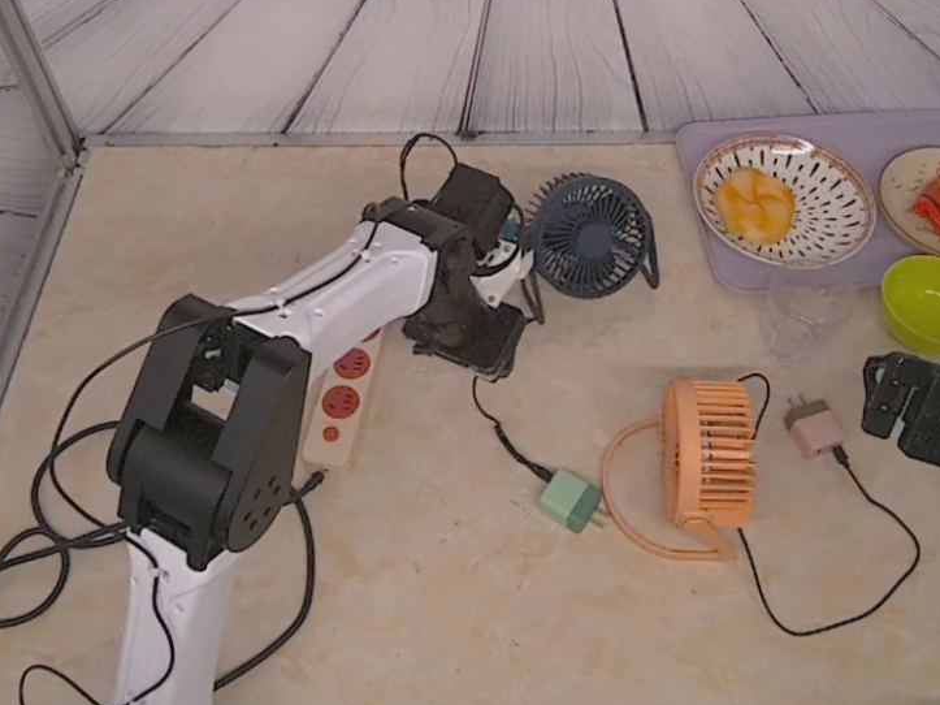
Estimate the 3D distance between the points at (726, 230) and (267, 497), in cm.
68.3
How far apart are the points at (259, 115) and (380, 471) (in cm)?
51.5
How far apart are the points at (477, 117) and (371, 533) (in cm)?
54.9
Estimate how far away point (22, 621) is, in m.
0.857
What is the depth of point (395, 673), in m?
0.831
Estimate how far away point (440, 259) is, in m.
0.722
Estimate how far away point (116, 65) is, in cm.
119.4
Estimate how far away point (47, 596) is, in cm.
87.0
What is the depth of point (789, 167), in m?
1.178
